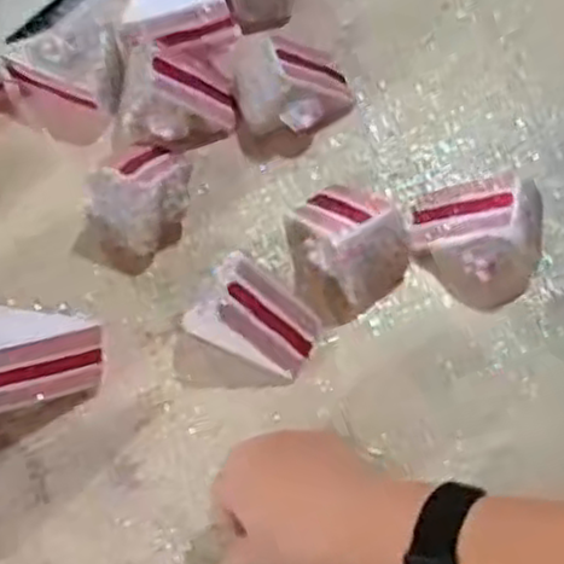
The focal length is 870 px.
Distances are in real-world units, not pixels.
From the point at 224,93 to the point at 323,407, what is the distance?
0.254 meters

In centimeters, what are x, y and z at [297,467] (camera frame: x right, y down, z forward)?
(0.8, 10.3, 49.1)

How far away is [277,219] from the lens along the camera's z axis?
646mm

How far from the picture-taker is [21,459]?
1.894 ft

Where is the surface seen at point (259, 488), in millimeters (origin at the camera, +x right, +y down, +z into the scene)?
(-13, 115, 490)

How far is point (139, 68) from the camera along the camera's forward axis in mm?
626

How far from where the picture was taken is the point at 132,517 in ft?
1.851

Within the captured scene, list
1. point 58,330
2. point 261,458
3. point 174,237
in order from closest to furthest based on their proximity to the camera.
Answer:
point 261,458 < point 58,330 < point 174,237

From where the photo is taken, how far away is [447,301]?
0.618 metres

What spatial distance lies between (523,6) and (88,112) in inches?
14.28

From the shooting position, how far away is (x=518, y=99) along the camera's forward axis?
2.235ft

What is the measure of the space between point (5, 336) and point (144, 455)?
4.79 inches

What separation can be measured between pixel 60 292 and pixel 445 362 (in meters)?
0.277

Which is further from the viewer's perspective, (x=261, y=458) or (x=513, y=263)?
(x=513, y=263)

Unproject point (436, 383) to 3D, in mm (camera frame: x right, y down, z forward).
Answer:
(106, 69, 608)

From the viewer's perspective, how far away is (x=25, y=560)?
55.7 cm

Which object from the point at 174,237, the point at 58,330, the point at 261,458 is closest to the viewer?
the point at 261,458

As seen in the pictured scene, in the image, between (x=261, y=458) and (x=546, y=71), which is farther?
(x=546, y=71)

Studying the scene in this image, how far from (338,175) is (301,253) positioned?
0.075m

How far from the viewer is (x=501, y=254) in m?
0.598

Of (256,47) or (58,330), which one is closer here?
(58,330)

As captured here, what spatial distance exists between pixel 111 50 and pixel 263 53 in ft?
0.396

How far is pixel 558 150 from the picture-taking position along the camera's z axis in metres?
0.669
